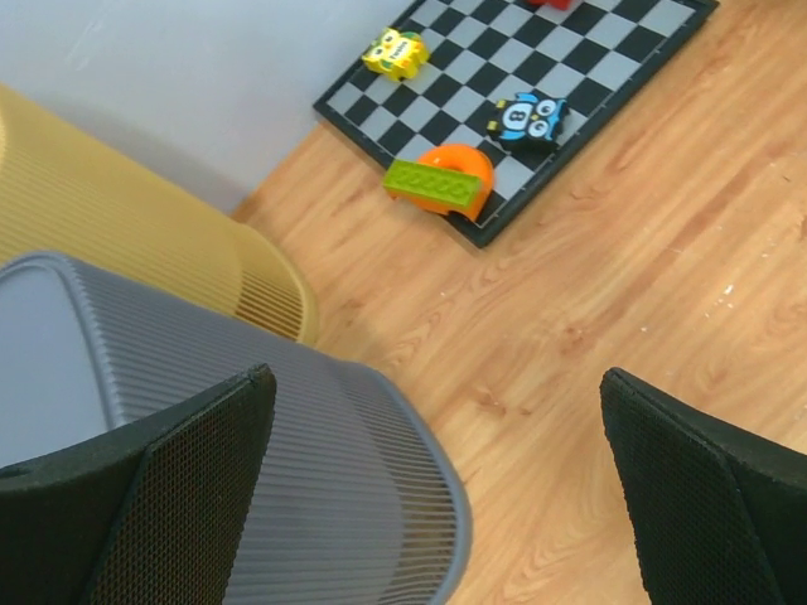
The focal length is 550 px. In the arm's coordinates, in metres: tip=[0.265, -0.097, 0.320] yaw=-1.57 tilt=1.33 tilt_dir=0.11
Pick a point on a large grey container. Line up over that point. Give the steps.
Large grey container: at (66, 349)
Where the gripper would land: (603, 494)
Gap right in the image ≈ -0.174 m
Gap up in the image ≈ 0.031 m
Image right, in the arm's axes = (cos(yaw), sin(yaw)) = (cos(-1.57), sin(-1.57)) = (0.001, -1.000)
Image up, in the arm's axes = (-sin(yaw), cos(yaw)) = (1.000, 0.001)
Move = gap right * image right + gap up * image up = -0.174 * (0.001, -1.000) + 0.031 * (1.000, 0.001) = (0.031, 0.174) m
Target = tip + move = (0.265, -0.097) + (0.031, 0.174) = (0.296, 0.077) m
Distance to move = sqrt(0.031^2 + 0.174^2) = 0.177 m
Lined up to begin with (within 0.02 m)? 0.177 >= 0.02, so no
